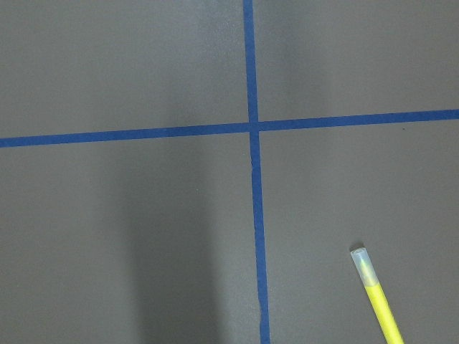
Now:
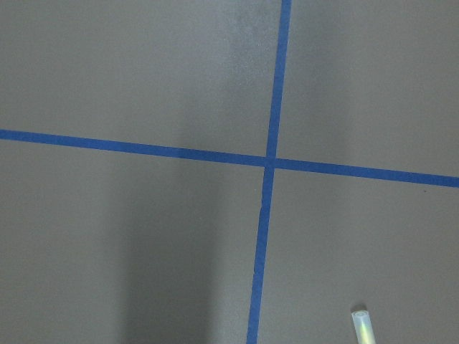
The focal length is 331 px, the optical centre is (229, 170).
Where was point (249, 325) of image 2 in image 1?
[259, 278]
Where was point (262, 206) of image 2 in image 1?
[253, 168]
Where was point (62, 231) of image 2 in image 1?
[73, 222]
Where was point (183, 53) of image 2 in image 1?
[154, 36]
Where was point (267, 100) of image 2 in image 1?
[241, 68]
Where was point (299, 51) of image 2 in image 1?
[264, 15]
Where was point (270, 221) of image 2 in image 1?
[263, 181]
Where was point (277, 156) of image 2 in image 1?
[259, 120]
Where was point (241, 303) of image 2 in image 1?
[248, 260]
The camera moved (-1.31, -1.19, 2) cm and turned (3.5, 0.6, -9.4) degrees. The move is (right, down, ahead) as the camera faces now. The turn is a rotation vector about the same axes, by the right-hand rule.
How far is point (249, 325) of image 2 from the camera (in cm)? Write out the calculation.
Same point in image 1: (259, 278)
Lens distortion: small
Without the rotation = (259, 278) rotated by (-3.5, -0.6, 9.4) degrees = (236, 304)
Shift in y = 304 - 325 = -21 px
Pixels from centre = 304 - 170 = 134 px
Depth = (focal length * move down - pixels from centre * move ahead) / shift = (331 * (-1.19) - 134 * 2) / (-21) = (-393.89 - 268) / (-21) = -661.89 / (-21) = 31.5 cm
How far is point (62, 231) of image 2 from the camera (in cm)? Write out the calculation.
Same point in image 1: (73, 222)
Lens distortion: small
Without the rotation = (73, 222) rotated by (-3.5, -0.6, 9.4) degrees = (59, 216)
Shift in y = 216 - 231 = -15 px
Pixels from centre = 216 - 170 = 46 px
Depth = (focal length * move down - pixels from centre * move ahead) / shift = (331 * (-1.19) - 46 * 2) / (-15) = (-393.89 - 92) / (-15) = -485.89 / (-15) = 32.4 cm
